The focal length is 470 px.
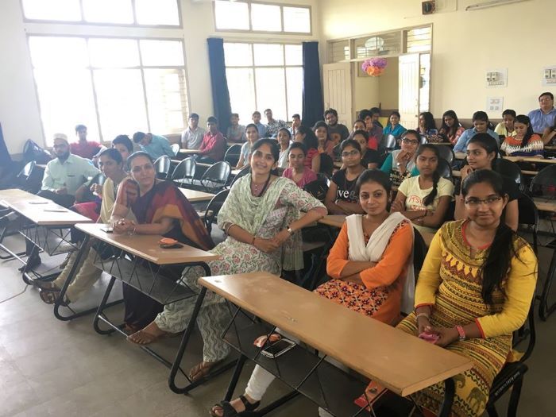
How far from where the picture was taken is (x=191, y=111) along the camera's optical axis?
9.06 m

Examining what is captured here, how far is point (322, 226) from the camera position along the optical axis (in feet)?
10.5

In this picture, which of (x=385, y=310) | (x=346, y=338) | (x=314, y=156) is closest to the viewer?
(x=346, y=338)

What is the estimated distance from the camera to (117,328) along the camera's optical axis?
9.61 ft

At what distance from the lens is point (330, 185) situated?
11.5 feet

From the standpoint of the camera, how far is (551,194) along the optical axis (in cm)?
382

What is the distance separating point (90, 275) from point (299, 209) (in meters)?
1.68

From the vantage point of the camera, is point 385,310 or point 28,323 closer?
point 385,310

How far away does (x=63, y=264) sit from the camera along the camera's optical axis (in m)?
3.94

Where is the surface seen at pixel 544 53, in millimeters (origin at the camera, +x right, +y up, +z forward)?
(4112, 2390, 7191)

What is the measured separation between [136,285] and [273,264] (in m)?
0.81

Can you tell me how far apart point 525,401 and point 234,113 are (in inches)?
304

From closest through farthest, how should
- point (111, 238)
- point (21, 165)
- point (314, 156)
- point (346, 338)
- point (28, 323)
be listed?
1. point (346, 338)
2. point (111, 238)
3. point (28, 323)
4. point (314, 156)
5. point (21, 165)

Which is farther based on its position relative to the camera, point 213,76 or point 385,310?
point 213,76

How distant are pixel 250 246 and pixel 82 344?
1.27 meters

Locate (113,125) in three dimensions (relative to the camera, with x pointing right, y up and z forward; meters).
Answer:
(-2.91, 1.48, 8.27)

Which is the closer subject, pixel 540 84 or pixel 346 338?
pixel 346 338

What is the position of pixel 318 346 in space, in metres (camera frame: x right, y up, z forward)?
(0.12, -0.42, 1.42)

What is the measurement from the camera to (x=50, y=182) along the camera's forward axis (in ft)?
16.6

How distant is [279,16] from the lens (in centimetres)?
1005

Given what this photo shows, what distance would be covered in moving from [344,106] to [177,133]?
3.78 meters

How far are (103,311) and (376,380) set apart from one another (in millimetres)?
2636

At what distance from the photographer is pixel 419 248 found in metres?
2.05
